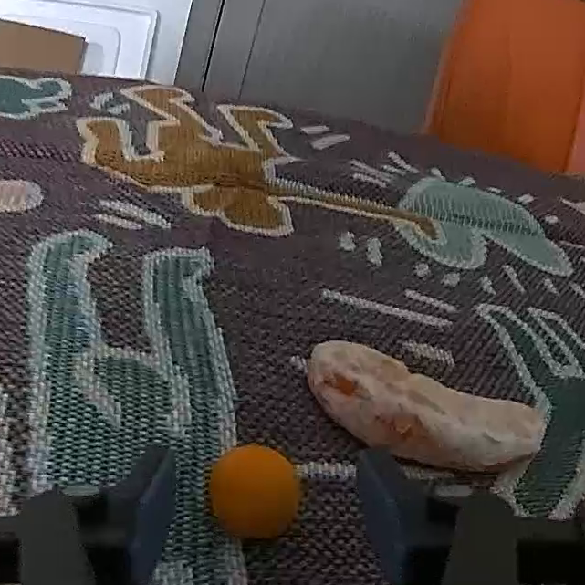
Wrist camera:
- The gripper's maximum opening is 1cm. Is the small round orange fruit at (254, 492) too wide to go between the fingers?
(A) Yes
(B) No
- A
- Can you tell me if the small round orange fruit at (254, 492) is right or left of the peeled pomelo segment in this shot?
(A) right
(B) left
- B
